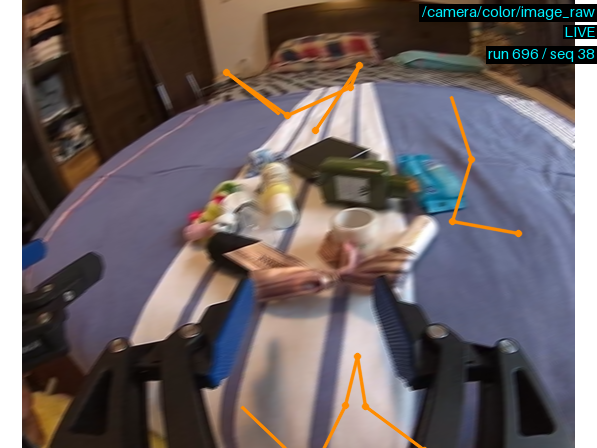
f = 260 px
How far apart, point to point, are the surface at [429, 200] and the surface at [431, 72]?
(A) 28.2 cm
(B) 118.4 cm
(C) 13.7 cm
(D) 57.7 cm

B

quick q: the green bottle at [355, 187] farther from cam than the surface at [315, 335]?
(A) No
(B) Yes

B

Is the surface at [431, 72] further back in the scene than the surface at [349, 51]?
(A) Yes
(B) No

B

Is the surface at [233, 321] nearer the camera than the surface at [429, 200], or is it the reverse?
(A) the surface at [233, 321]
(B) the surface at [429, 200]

A

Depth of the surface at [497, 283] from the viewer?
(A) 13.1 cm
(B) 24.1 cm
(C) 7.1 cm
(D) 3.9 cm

A

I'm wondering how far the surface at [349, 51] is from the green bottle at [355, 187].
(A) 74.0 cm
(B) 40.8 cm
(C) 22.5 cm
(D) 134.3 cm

D

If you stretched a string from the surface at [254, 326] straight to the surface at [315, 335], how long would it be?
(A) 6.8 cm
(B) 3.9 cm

B

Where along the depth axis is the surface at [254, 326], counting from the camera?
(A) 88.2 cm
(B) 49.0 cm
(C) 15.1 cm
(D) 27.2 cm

C

